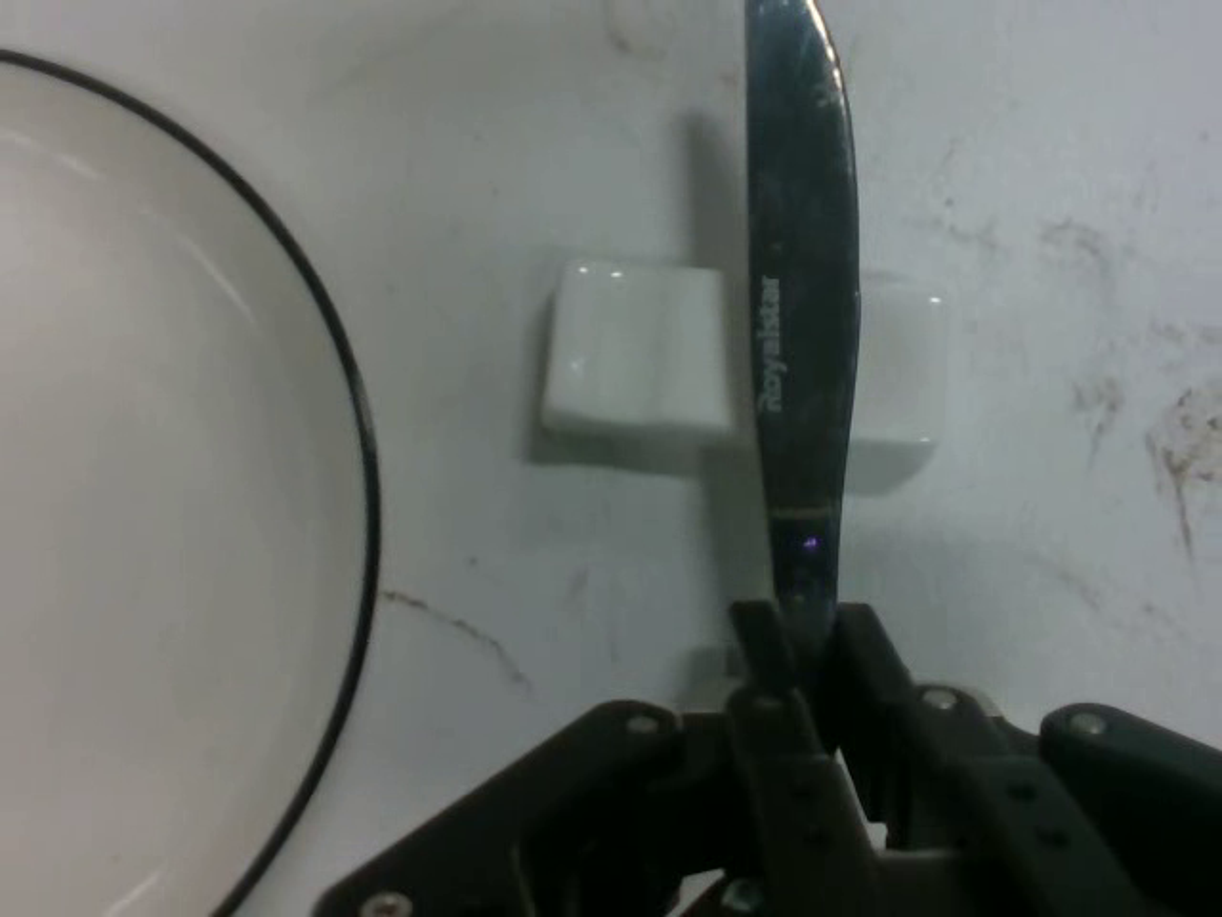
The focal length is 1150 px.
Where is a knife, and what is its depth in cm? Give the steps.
Pixel: (799, 134)
Edge pixels: (752, 336), (859, 334)
Apparent size = sqrt((859 - 752)^2 + (336 - 334)^2) = 107 px
True size ≈ 1.6 cm
Distance from the camera = focal length * true size / apparent size = 1150 * 1.6 / 107 = 17.2 cm
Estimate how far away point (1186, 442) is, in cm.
21.1
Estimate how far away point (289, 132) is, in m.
0.228
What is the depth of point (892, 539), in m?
0.210
